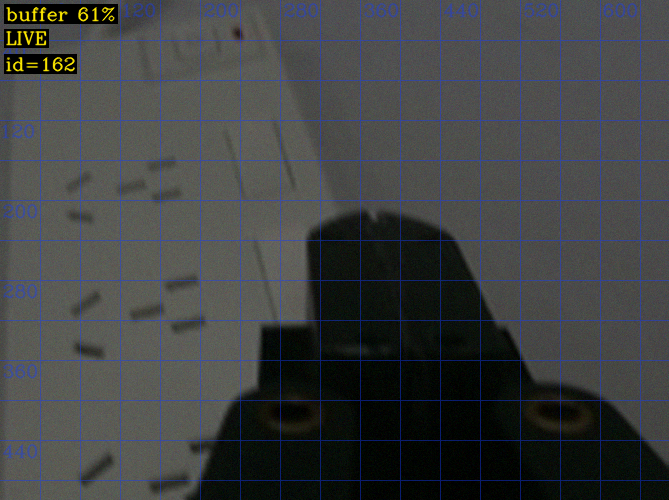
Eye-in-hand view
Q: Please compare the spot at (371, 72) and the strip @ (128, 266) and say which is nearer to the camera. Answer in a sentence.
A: The strip @ (128, 266) is in front.
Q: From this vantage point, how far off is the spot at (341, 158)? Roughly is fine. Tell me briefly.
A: Looks like 25 centimetres.
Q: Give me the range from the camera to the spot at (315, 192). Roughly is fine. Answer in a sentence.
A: It's about 21 centimetres away.
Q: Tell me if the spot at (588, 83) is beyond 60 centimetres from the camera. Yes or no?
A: no
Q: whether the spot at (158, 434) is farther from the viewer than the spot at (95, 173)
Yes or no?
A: no
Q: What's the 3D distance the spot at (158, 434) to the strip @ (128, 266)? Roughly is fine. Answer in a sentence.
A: It comes to 5 centimetres.
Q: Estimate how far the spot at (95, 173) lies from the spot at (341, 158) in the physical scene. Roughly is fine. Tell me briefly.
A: About 8 centimetres.
